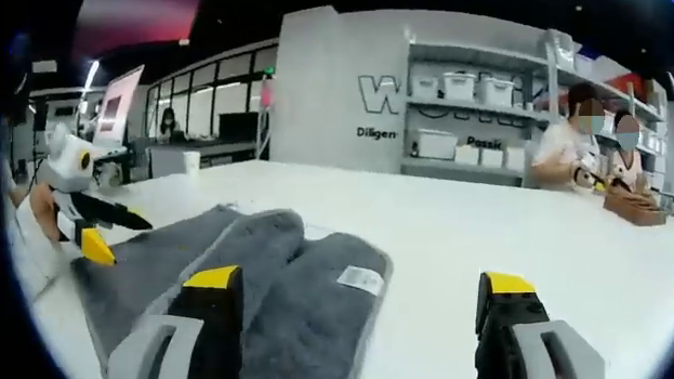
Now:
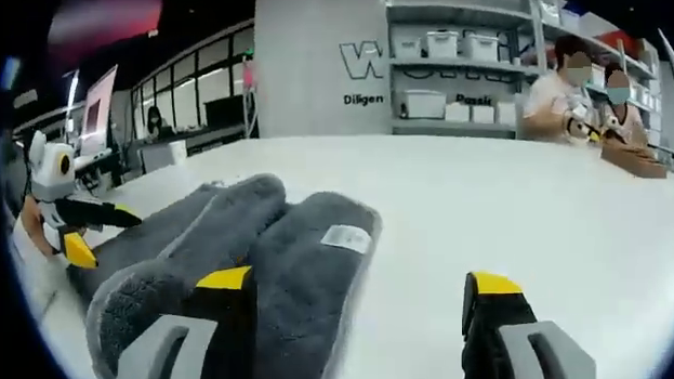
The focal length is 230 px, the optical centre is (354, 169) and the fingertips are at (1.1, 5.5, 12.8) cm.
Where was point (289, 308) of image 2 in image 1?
[309, 339]
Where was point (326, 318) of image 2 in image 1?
[343, 352]
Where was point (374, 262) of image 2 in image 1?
[386, 303]
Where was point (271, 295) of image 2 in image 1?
[291, 326]
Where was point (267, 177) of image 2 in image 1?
[287, 212]
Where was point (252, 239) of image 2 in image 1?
[274, 272]
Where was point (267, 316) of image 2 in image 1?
[289, 345]
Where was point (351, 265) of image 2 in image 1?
[365, 306]
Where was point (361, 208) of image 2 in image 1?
[375, 251]
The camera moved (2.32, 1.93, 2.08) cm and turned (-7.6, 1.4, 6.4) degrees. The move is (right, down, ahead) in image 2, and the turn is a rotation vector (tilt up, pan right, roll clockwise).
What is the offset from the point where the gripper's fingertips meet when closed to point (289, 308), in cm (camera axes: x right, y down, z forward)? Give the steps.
In image 1: (309, 339)
Lens distortion: too large to triangulate
Depth by eye ≈ 14.4 cm
Right of the camera ≈ -4.8 cm
Down from the camera ≈ 10.4 cm
From the fingertips = (right, down, depth) − fingertips = (-4.8, 10.4, 14.4) − (1.1, 5.5, 12.8) = (-5.9, 4.9, 1.6) cm
Between the fingers? no
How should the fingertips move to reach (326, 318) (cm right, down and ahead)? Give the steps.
In image 1: (343, 352)
Lens distortion: too large to triangulate
Depth by eye ≈ 13.7 cm
Right of the camera ≈ -2.0 cm
Down from the camera ≈ 10.6 cm
From the fingertips = (right, down, depth) − fingertips = (-2.0, 10.6, 13.7) − (1.1, 5.5, 12.8) = (-3.1, 5.1, 0.9) cm
Between the fingers? no
